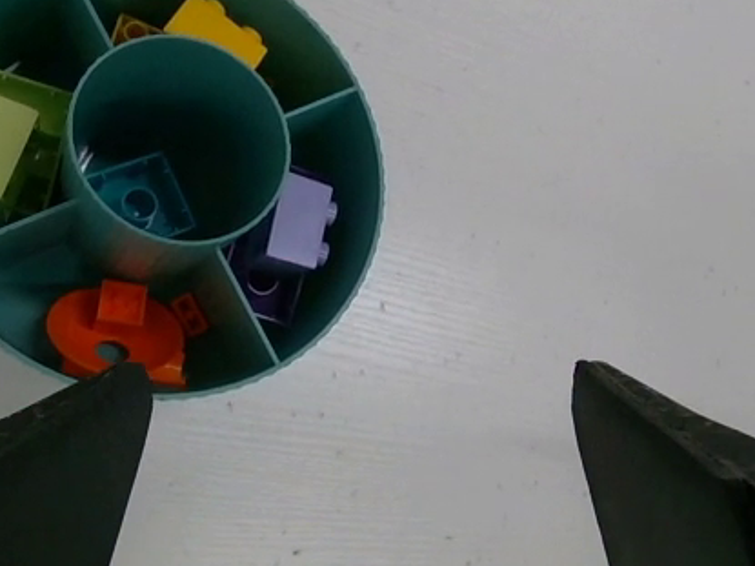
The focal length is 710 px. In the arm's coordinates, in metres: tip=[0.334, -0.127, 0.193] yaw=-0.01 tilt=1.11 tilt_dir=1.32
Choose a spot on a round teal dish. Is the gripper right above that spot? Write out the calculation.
Round teal dish: at (0, 20)
Where the gripper would land: (244, 391)
Gap right in the image ≈ -0.080 m
Gap up in the image ≈ 0.119 m
Image right, in the arm's axes = (cos(yaw), sin(yaw)) = (cos(-0.01), sin(-0.01)) = (1.000, -0.010)
Image up, in the arm's axes = (-sin(yaw), cos(yaw)) = (0.010, 1.000)
Move = gap right * image right + gap up * image up = -0.080 * (1.000, -0.010) + 0.119 * (0.010, 1.000) = (-0.079, 0.120) m
Goal = tip + move = (0.334, -0.127) + (-0.079, 0.120) = (0.255, -0.007) m
Distance to move = sqrt((-0.079)^2 + 0.120^2) = 0.144 m
Lined up (within 0.02 m)? 0.144 >= 0.02, so no
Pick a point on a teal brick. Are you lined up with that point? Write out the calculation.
Teal brick: at (142, 193)
Where the gripper would land: (244, 391)
Gap right in the image ≈ -0.030 m
Gap up in the image ≈ 0.075 m
Image right, in the arm's axes = (cos(yaw), sin(yaw)) = (cos(-0.01), sin(-0.01)) = (1.000, -0.010)
Image up, in the arm's axes = (-sin(yaw), cos(yaw)) = (0.010, 1.000)
Move = gap right * image right + gap up * image up = -0.030 * (1.000, -0.010) + 0.075 * (0.010, 1.000) = (-0.029, 0.075) m
Goal = tip + move = (0.334, -0.127) + (-0.029, 0.075) = (0.305, -0.052) m
Distance to move = sqrt((-0.029)^2 + 0.075^2) = 0.080 m
Lined up (within 0.02 m)? 0.080 >= 0.02, so no
